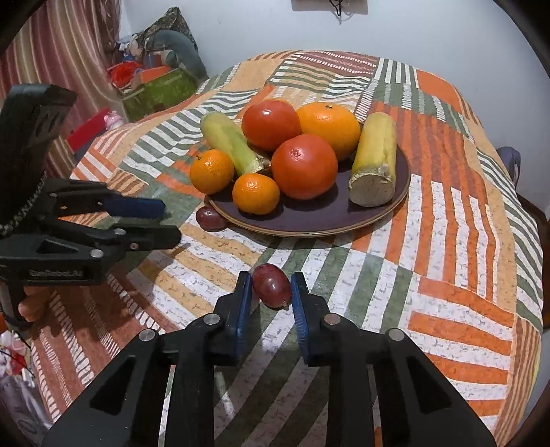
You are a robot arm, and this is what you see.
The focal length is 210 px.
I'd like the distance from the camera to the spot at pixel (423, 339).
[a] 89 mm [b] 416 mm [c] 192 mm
[a]

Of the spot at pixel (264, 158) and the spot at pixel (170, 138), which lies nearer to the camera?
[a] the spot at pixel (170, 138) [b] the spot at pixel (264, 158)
[b]

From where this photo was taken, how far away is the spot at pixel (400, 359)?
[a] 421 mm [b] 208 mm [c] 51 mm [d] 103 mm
[c]

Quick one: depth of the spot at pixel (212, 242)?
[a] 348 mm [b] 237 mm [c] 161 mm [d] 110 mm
[c]

